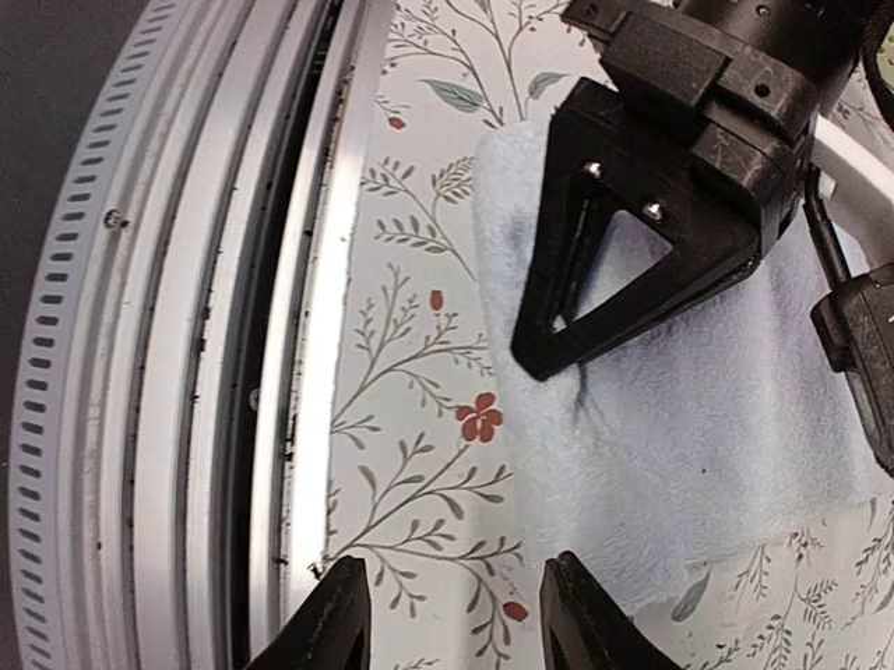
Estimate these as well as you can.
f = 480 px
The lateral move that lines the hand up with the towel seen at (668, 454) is eight centimetres right.
